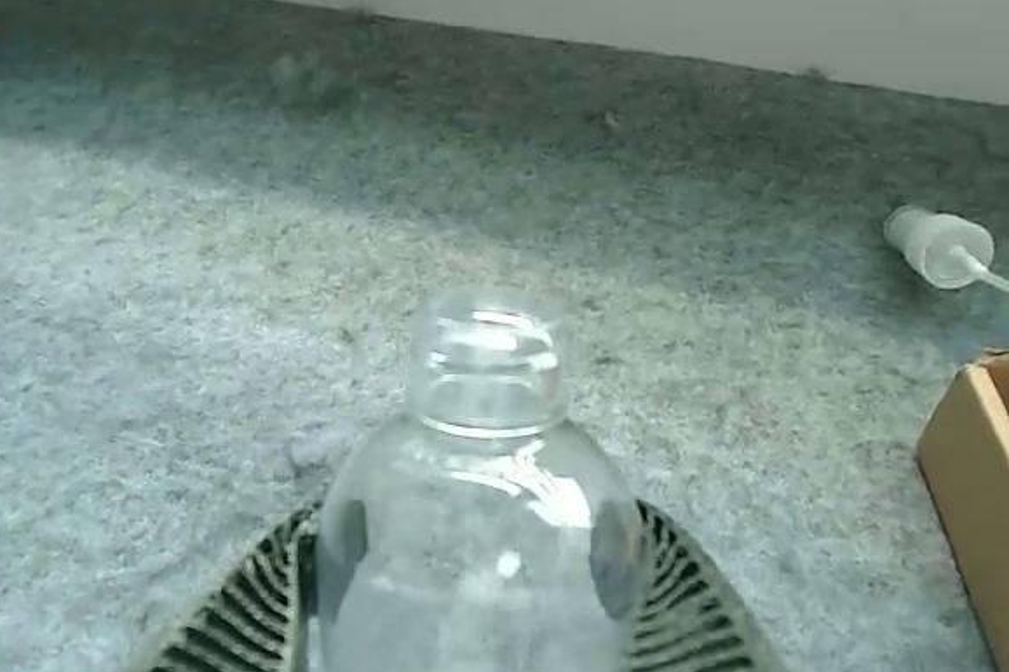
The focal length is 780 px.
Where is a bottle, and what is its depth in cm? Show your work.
Position in the image: (480, 535)
Opposite edges: (318, 534), (638, 534)
Size in the image = 638 - 318 = 320 px
True size: about 4.3 cm
Distance from the camera = focal length * true size / size in the image = 780 * 4.3 / 320 = 10.5 cm
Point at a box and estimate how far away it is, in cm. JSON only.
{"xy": [964, 443], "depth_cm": 21.9}
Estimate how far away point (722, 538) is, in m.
0.231
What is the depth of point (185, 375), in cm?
27.8
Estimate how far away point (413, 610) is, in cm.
9.6
